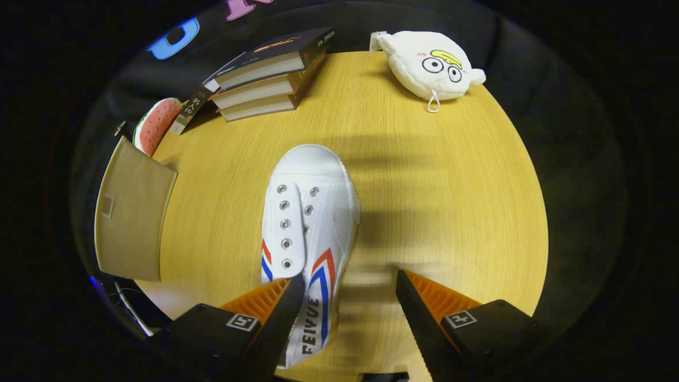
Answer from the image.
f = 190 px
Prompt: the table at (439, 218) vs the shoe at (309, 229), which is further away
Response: table

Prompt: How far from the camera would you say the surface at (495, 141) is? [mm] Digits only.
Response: 210

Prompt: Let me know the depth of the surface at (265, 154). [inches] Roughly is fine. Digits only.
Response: 10

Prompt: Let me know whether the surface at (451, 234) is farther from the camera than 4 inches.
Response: Yes

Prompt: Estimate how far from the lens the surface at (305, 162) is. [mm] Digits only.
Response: 182

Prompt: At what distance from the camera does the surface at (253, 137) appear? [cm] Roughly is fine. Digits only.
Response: 28

